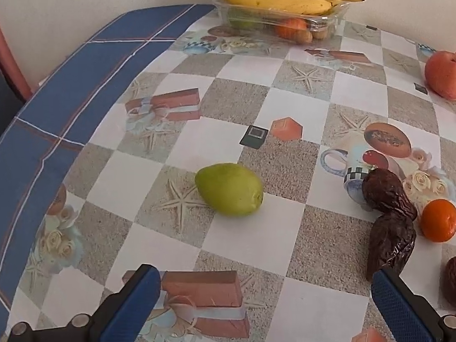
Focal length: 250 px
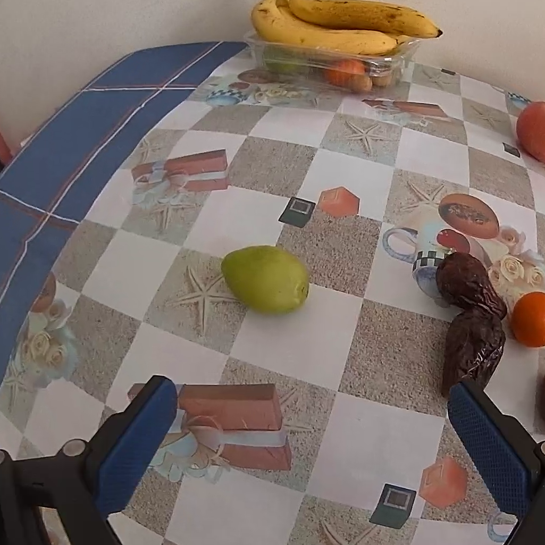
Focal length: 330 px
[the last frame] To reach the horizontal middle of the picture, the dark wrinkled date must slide left.
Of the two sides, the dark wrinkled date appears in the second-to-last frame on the right.
